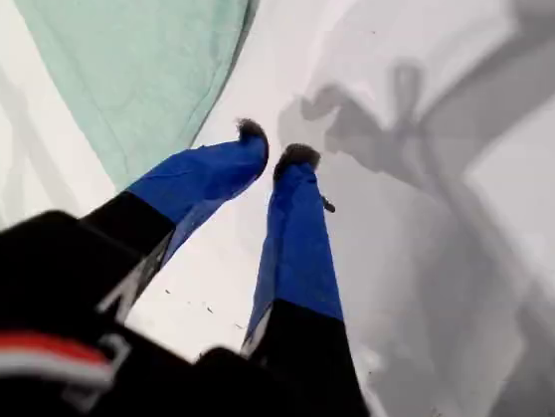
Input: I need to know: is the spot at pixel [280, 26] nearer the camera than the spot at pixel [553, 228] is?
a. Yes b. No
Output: b
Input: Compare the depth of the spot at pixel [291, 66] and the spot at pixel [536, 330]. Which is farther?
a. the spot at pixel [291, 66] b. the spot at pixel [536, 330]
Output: a
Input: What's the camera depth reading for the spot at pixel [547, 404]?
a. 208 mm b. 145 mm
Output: b
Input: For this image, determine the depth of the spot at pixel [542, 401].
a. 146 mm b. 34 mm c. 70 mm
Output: a
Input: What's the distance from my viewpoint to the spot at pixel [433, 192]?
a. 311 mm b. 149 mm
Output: b
